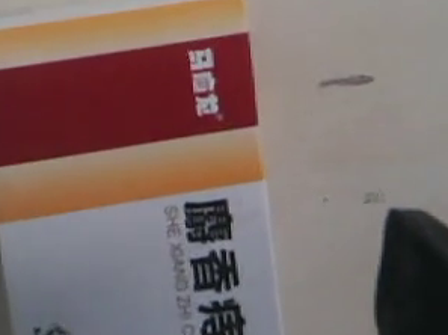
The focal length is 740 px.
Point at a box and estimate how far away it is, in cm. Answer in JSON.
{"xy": [116, 113], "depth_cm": 15.1}
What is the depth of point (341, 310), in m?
0.196
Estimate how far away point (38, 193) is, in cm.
15.2
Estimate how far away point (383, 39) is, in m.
0.185
